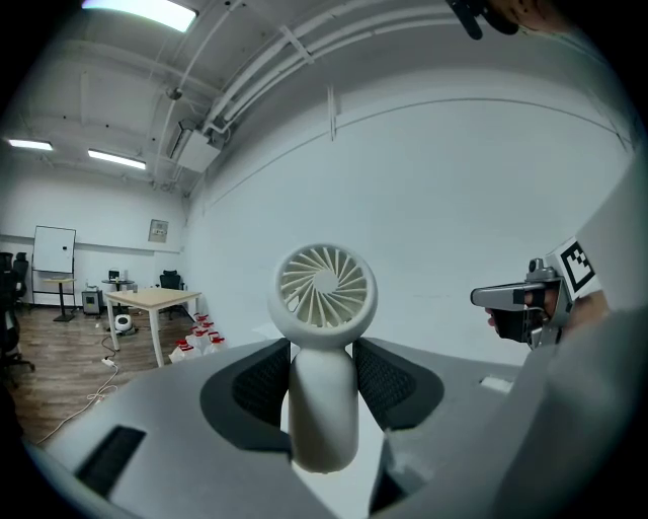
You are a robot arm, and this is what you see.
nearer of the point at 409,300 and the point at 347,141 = point at 409,300
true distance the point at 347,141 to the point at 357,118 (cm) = 21.1
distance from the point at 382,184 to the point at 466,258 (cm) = 53.6
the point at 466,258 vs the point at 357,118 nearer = point at 466,258
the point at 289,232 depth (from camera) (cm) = 106.8
